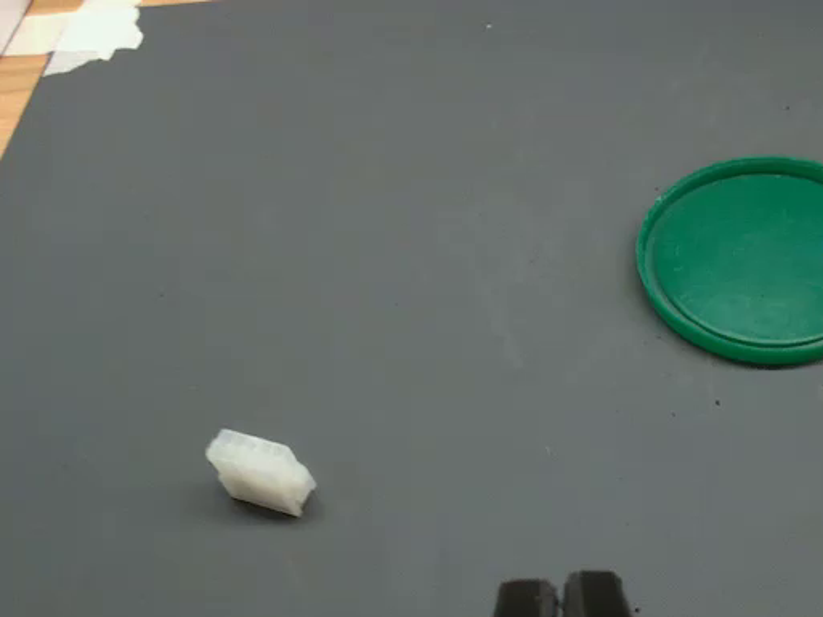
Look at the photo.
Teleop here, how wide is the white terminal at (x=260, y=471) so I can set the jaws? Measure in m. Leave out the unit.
0.019
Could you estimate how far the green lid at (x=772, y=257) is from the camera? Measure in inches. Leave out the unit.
13.0
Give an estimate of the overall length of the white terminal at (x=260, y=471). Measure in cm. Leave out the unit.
3.3
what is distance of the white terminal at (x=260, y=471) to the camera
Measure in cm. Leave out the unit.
28.4
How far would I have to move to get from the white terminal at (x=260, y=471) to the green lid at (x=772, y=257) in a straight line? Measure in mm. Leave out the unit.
180
